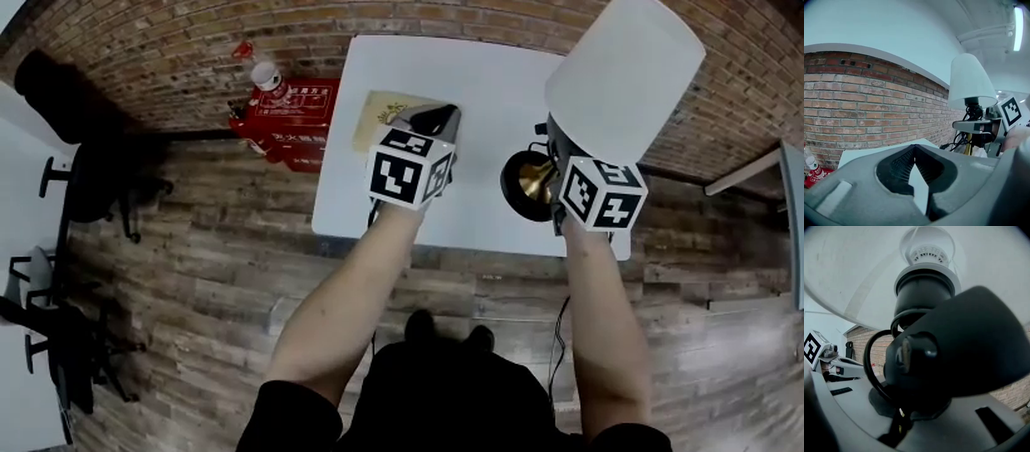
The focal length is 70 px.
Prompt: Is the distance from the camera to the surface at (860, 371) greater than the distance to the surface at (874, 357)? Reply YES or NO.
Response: NO

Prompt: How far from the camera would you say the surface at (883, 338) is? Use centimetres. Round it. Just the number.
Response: 77

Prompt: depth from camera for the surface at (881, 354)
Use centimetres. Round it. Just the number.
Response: 81

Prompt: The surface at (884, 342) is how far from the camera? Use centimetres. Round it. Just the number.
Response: 77

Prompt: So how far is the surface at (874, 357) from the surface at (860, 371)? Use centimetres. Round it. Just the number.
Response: 90

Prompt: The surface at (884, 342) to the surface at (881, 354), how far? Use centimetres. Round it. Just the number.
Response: 18

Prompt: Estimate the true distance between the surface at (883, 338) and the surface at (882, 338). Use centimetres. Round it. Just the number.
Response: 1

